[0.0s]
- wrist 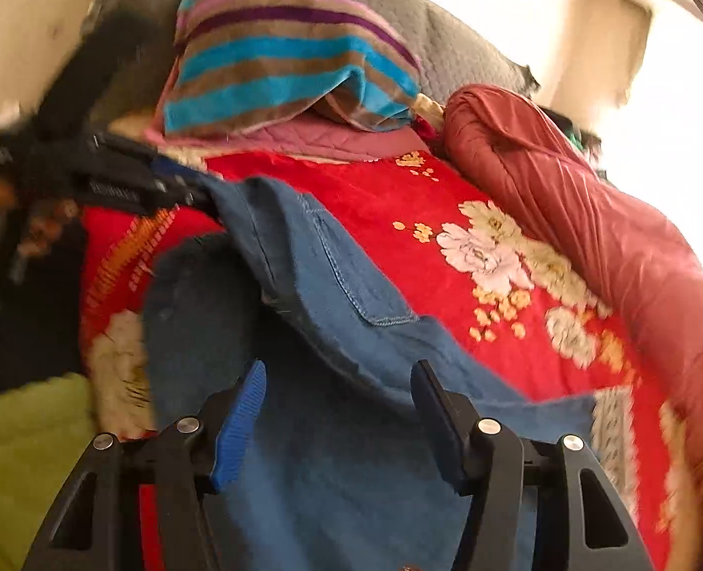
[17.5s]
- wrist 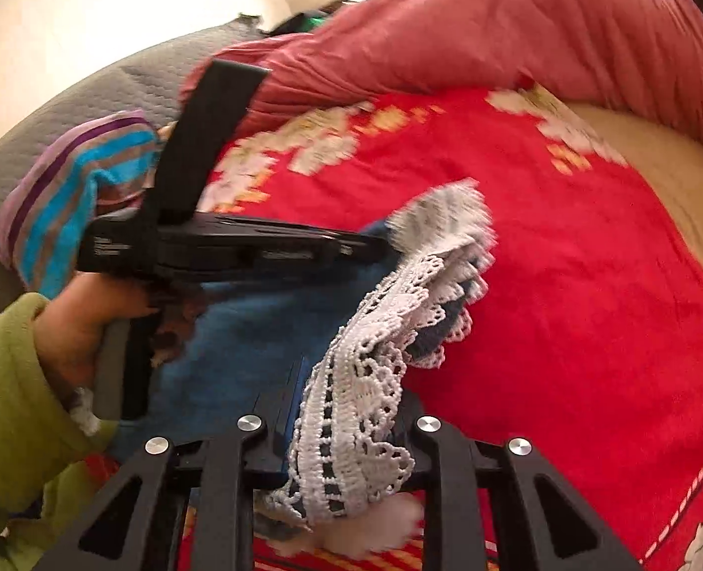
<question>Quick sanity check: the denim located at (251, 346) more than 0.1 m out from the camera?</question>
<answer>yes</answer>
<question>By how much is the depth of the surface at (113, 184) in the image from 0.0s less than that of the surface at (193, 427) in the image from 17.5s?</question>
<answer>0.06 m</answer>
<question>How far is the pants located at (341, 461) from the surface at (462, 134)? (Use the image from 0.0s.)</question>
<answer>0.78 m</answer>
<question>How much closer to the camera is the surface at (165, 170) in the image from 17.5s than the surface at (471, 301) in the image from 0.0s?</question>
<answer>0.22 m</answer>
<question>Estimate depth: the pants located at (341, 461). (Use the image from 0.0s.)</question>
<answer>0.16 m</answer>
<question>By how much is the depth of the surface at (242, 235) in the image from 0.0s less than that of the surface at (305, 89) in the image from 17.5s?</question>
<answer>0.39 m</answer>
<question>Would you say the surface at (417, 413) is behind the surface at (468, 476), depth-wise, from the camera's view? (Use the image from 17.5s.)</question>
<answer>yes</answer>
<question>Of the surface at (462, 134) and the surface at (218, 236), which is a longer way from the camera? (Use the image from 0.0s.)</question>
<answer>the surface at (462, 134)</answer>
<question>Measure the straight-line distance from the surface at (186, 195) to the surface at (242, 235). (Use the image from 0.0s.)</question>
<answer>0.04 m</answer>
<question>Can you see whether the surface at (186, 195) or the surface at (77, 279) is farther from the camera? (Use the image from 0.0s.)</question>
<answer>the surface at (77, 279)</answer>
